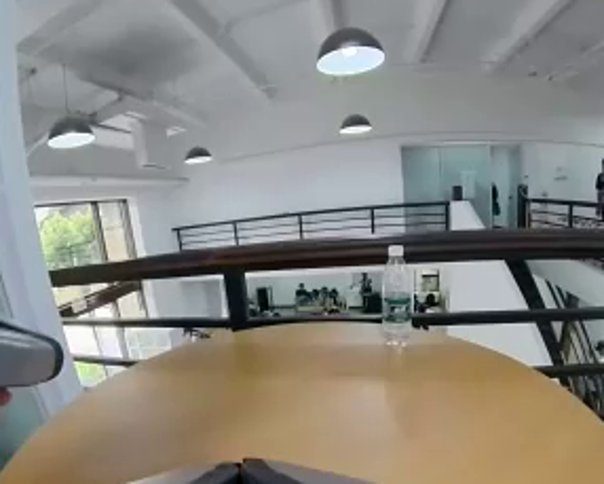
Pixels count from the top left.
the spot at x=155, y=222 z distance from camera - 5.6 m
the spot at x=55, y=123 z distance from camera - 2.5 m
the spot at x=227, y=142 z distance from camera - 5.5 m
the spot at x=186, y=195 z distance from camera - 5.8 m
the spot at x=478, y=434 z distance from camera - 0.4 m
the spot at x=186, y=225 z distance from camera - 5.9 m
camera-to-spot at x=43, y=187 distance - 3.4 m
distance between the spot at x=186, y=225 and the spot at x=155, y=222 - 0.6 m
